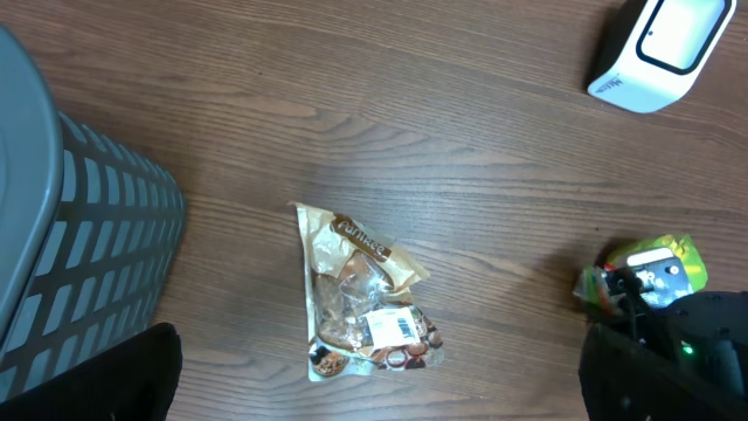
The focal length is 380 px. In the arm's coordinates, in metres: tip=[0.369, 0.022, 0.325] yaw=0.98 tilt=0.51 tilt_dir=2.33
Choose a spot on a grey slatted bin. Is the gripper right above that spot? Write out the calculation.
Grey slatted bin: at (91, 202)
Spot straight below the gripper: (339, 254)
Error right in the picture ≈ -0.143 m
Error up in the picture ≈ 0.041 m
Picture right, in the arm's axes = (cos(yaw), sin(yaw)) = (cos(0.98), sin(0.98)) = (0.557, 0.830)
Picture up, in the arm's axes = (-sin(yaw), cos(yaw)) = (-0.830, 0.557)
Move = error right · picture right + error up · picture up = -0.143 · (0.557, 0.830) + 0.041 · (-0.830, 0.557) = (-0.114, -0.096) m
Target = tip + move = (0.369, 0.022) + (-0.114, -0.096) = (0.255, -0.074) m
Length of the move = √((-0.114)² + (-0.096)²) = 0.149 m
Lined up (within 0.02 m)? 0.149 ≥ 0.02, so no
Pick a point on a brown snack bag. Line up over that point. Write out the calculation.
Brown snack bag: at (372, 333)
Spot straight below the gripper: (339, 254)
Error right in the picture ≈ 0.035 m
Error up in the picture ≈ -0.081 m
Picture right, in the arm's axes = (cos(yaw), sin(yaw)) = (cos(0.98), sin(0.98)) = (0.557, 0.830)
Picture up, in the arm's axes = (-sin(yaw), cos(yaw)) = (-0.830, 0.557)
Move = error right · picture right + error up · picture up = 0.035 · (0.557, 0.830) + (-0.081) · (-0.830, 0.557) = (0.087, -0.016) m
Target = tip + move = (0.369, 0.022) + (0.087, -0.016) = (0.456, 0.006) m
Length of the move = √(0.087² + (-0.016)²) = 0.088 m
Already lined up (within 0.02 m)? 0.088 ≥ 0.02, so no
